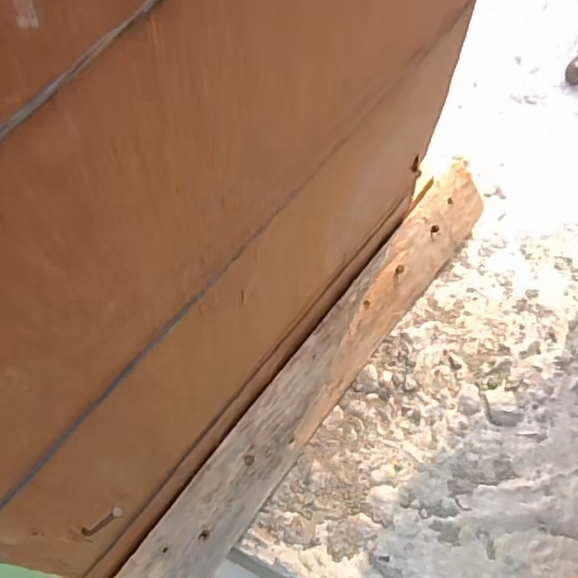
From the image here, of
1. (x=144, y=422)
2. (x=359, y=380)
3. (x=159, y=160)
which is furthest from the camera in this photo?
(x=359, y=380)

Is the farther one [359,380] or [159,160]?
[359,380]

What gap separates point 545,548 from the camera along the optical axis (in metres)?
0.425

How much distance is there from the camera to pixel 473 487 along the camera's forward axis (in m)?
0.453

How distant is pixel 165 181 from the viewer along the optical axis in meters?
0.206

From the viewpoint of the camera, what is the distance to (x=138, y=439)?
11.93 inches

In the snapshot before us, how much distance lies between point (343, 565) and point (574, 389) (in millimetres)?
257

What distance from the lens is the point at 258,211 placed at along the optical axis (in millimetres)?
281

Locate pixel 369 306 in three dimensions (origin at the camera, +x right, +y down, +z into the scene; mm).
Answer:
(69, 16, 494)

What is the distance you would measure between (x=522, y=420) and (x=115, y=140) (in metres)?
0.428

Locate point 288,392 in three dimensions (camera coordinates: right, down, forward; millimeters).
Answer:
(0, 82, 451)

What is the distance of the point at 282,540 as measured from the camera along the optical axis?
427 mm

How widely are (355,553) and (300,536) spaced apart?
0.044m

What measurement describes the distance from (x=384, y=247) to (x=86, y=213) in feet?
1.188

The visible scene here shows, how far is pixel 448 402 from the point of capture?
49.0cm

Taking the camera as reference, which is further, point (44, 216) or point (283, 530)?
point (283, 530)

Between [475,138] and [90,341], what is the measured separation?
53.7cm

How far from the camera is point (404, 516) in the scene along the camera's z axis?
1.439 feet

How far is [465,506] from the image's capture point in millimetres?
446

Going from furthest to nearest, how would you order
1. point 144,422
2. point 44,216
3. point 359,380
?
point 359,380 → point 144,422 → point 44,216

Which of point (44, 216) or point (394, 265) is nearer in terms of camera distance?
point (44, 216)

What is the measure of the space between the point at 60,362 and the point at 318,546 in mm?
298

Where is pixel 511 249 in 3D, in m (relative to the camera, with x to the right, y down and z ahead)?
(0.214, -0.035, 0.574)
